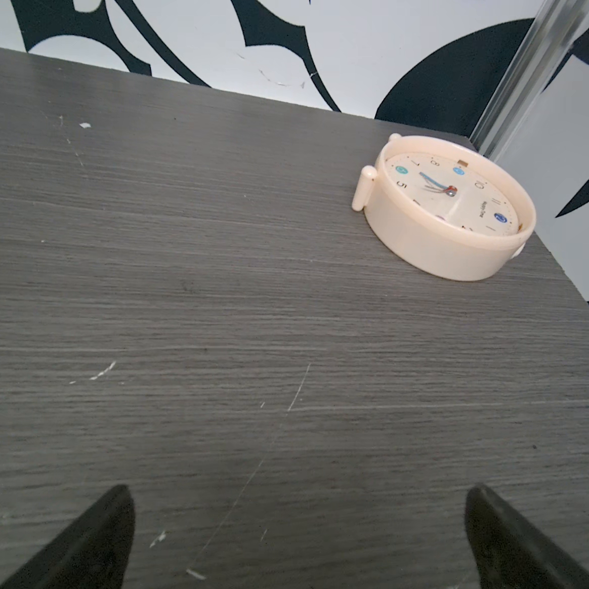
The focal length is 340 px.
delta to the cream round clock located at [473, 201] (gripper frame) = 12 cm to the right / 4 cm up / 19 cm forward
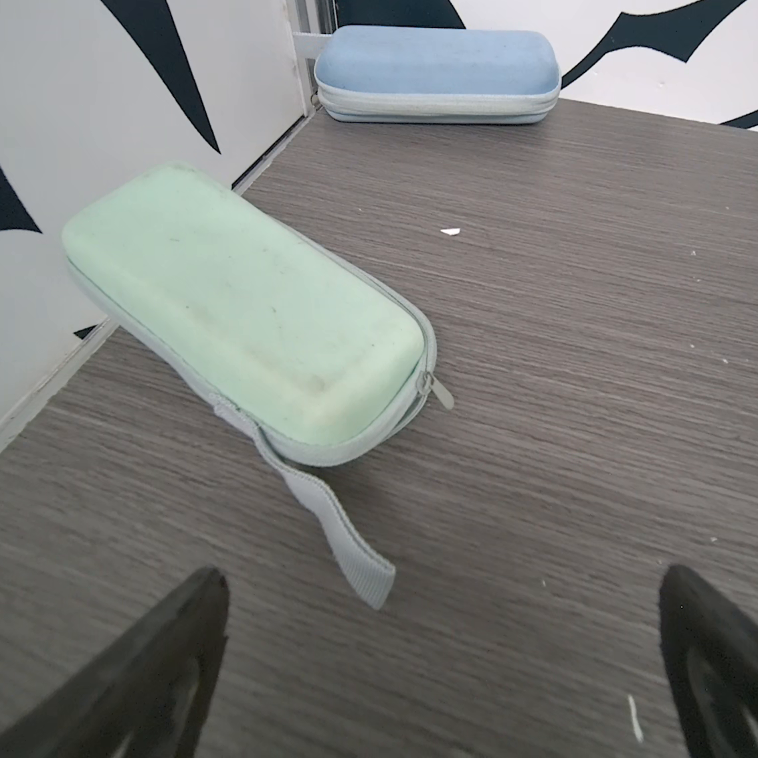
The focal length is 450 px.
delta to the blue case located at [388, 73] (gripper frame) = 3 cm to the left / 11 cm up / 30 cm forward
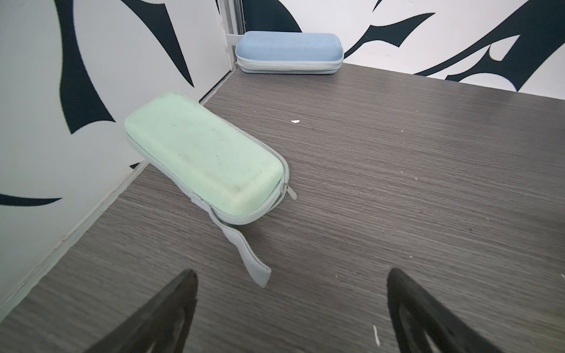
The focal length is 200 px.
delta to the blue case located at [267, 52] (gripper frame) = 3 cm to the left / 11 cm up / 30 cm forward
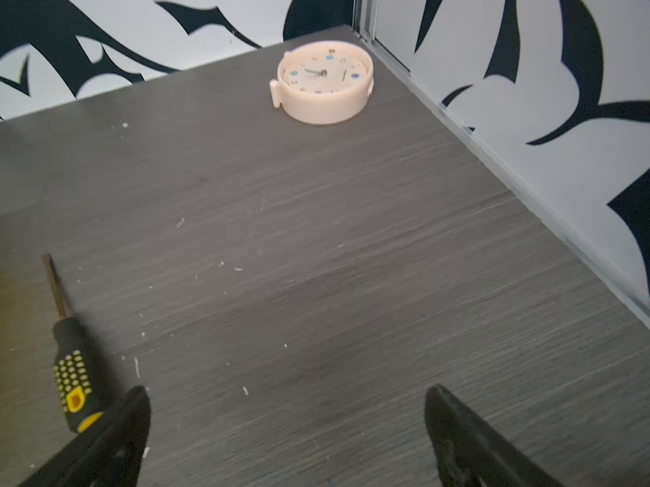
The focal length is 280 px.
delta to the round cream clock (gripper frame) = 4 cm to the right / 8 cm up / 31 cm forward
